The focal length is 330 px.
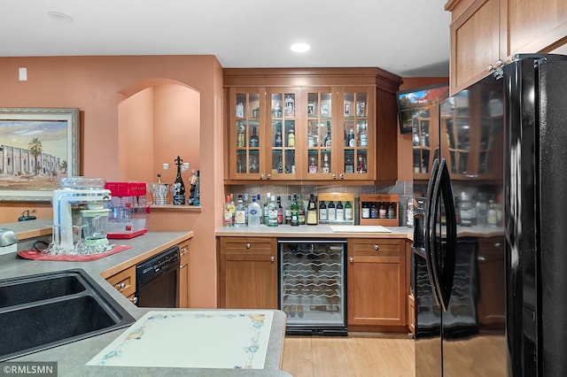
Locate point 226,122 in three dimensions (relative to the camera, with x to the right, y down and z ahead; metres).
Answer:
(-0.57, -0.66, 3.28)

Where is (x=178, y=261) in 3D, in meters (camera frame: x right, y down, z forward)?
(-0.81, 0.57, 2.55)

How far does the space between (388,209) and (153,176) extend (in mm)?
2519

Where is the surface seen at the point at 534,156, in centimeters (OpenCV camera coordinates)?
(69, -9, 90)

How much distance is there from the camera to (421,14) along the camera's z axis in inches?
87.0

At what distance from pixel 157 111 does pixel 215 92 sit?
926 mm

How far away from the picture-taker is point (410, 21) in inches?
90.8

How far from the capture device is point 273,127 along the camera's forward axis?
10.9 feet

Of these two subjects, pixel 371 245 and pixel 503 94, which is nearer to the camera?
pixel 503 94

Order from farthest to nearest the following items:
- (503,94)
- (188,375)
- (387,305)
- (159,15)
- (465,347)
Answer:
(387,305) > (159,15) > (465,347) > (503,94) > (188,375)

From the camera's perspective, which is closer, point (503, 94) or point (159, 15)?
point (503, 94)

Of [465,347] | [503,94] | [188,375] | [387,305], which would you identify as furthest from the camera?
[387,305]

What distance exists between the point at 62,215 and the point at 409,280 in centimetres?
264

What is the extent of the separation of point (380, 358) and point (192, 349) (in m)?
2.20

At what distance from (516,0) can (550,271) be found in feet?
3.91

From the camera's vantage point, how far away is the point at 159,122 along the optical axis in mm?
3521

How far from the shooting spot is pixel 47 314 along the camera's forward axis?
44.4 inches

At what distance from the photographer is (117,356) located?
78 centimetres

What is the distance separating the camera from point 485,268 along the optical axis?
1062mm

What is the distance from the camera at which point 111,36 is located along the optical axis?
2.52 metres

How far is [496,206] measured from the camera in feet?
3.26

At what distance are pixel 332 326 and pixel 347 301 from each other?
264 millimetres

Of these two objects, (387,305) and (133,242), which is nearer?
(133,242)
